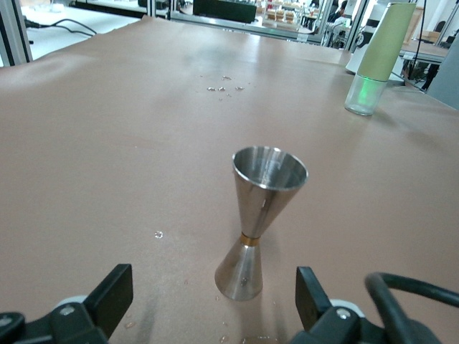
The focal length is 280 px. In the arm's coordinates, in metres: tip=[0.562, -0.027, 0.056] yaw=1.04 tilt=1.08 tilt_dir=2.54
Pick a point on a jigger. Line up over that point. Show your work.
Jigger: at (270, 175)
Going straight down, the gripper lands at: (206, 333)
Error right in the image ≈ 0.032 m
Error up in the image ≈ 0.057 m
Image right, in the arm's axes = (cos(yaw), sin(yaw)) = (cos(1.04), sin(1.04)) = (0.506, 0.862)
Image up, in the arm's axes = (-sin(yaw), cos(yaw)) = (-0.862, 0.506)
Move = error right × image right + error up × image up = 0.032 × (0.506, 0.862) + 0.057 × (-0.862, 0.506) = (-0.033, 0.056) m
New position = tip + move = (0.562, -0.027) + (-0.033, 0.056) = (0.529, 0.029) m
Length of the move = √((-0.033)² + 0.056²) = 0.065 m
Lined up before the move (within 0.02 m)? 0.065 ≥ 0.02, so no
